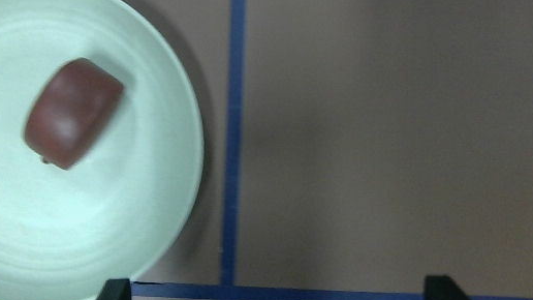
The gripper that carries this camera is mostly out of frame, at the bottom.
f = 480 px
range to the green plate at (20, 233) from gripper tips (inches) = 8.4
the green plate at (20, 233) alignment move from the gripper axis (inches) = left 6.0; down 1.3
